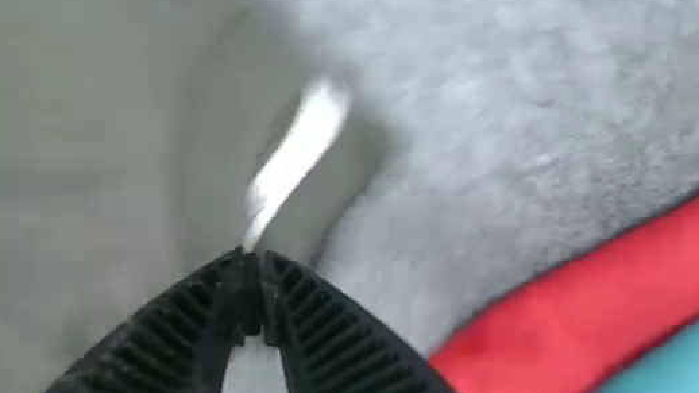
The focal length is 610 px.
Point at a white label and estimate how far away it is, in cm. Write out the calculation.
Pixel: (298, 158)
Edges: (268, 155), (306, 176)
Apparent size = sqrt((306 - 268)**2 + (176 - 155)**2) = 43 px
True size ~ 1.2 cm
Distance from the camera = focal length * true size / apparent size = 610 * 1.2 / 43 = 17.0 cm
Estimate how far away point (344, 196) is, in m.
0.169
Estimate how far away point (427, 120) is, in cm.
16.2
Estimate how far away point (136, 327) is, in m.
0.108
